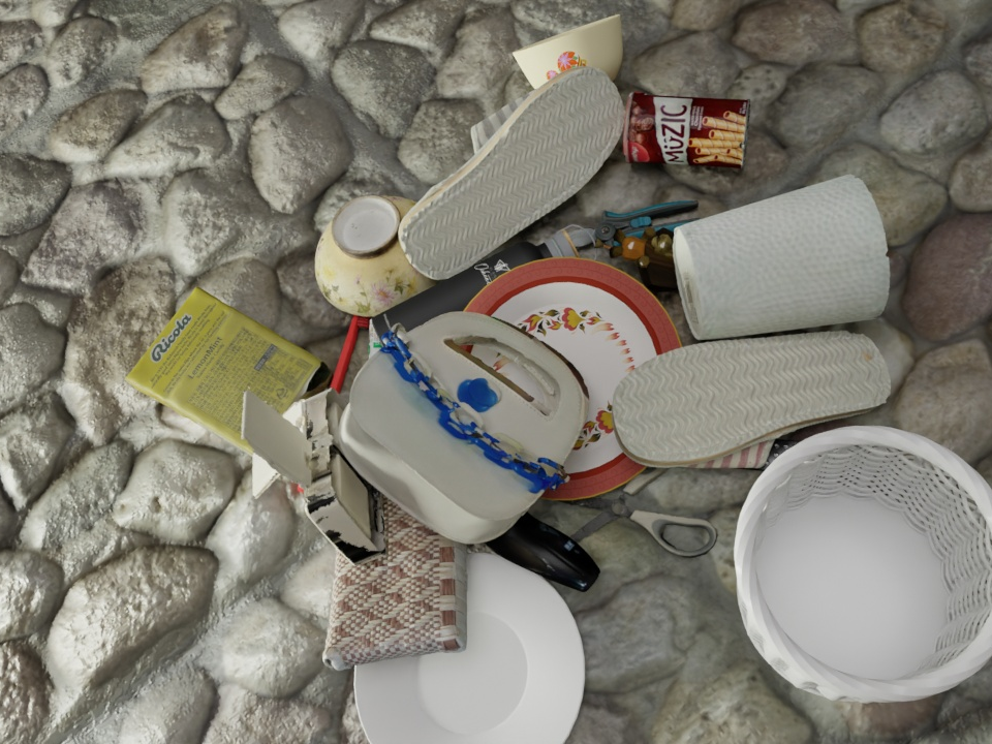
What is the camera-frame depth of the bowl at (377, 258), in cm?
97.3
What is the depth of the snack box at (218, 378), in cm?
96.6
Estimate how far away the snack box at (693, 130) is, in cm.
96.2
